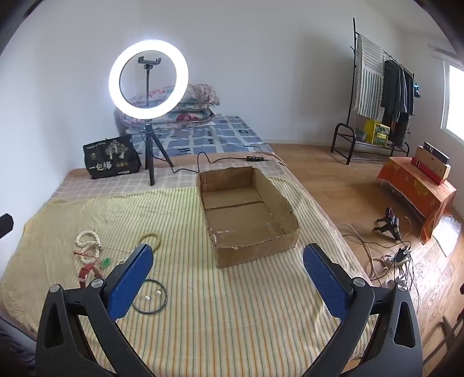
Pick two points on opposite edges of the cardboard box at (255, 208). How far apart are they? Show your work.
Physical size ≈ 18.9 cm
Edge pixels: (205, 221), (287, 201)
Size in pixels = √((287 - 205)² + (221 - 201)²) = 84 px
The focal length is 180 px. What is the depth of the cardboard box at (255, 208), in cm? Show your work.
Distance from the camera = focal length × physical size / size in pixels = 180 × 18.9 / 84 = 40.5 cm
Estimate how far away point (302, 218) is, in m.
0.42
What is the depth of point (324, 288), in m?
0.07
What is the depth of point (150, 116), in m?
0.49
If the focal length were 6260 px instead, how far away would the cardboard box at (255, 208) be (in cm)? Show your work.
Distance from the camera = focal length × physical size / size in pixels = 6260 × 18.9 / 84 = 1408.5 cm
